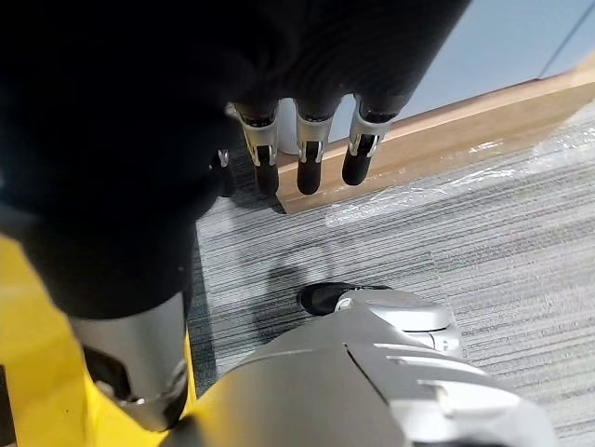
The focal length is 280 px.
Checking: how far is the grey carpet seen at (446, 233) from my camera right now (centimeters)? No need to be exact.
53 cm

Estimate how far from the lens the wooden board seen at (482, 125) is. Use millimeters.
385 mm

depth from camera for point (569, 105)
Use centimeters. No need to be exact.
38 cm

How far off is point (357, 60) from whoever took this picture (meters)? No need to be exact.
0.07 m

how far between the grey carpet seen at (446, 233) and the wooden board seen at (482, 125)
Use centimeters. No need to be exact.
21 cm

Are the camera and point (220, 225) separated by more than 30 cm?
yes

